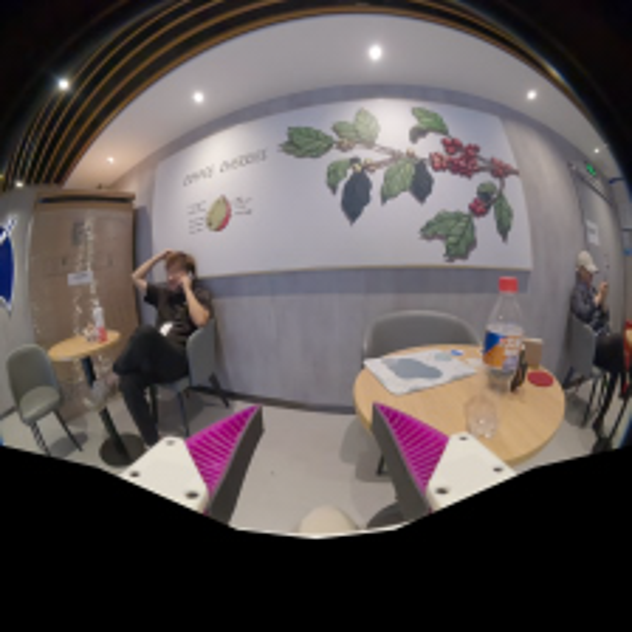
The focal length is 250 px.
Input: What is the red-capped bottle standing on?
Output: The red-capped bottle is standing on a round wooden table.
Input: What distance is the plastic bottle seen at (503, 334) from the camera at? Measure in cm. Round it. Write numbers in words.
Output: Twenty-six centimetres.
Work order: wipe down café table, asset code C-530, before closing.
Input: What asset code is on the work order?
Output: The asset code is C-530.
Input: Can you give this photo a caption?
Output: A gripper with magenta-ridged fingers faces café tables beneath a large botanical wall picture.
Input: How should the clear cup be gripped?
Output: Gently, without squeezing it, and kept upright.
